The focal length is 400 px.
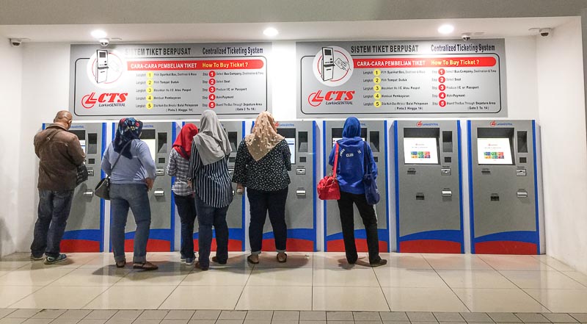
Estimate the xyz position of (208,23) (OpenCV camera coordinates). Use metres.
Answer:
(-0.82, -1.35, 3.90)

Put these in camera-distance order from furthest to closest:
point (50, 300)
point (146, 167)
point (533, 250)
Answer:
1. point (533, 250)
2. point (146, 167)
3. point (50, 300)

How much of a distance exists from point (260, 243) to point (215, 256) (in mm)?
603

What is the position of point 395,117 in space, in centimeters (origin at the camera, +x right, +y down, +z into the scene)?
(114, -50, 448)

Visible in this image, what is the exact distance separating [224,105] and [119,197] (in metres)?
1.56

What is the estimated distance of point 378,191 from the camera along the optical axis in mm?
4320

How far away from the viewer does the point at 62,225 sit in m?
3.91

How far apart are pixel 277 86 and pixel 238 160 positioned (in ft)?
4.06

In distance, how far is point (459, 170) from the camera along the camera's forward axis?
4230 millimetres

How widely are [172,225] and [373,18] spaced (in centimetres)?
299

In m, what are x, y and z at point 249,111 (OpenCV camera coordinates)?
(-0.50, -0.57, 4.54)

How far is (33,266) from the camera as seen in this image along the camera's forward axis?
12.6 ft

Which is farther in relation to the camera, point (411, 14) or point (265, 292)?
point (411, 14)

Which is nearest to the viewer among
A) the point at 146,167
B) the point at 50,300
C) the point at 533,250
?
the point at 50,300

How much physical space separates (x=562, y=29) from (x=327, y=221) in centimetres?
300

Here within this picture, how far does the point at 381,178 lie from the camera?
4.30m

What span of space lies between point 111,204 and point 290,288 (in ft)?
6.00

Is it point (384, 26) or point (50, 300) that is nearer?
point (50, 300)

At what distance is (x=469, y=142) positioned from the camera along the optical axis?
4242 millimetres

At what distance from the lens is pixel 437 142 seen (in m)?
4.32

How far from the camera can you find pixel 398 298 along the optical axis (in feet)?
9.42

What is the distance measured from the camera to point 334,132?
4.37 m
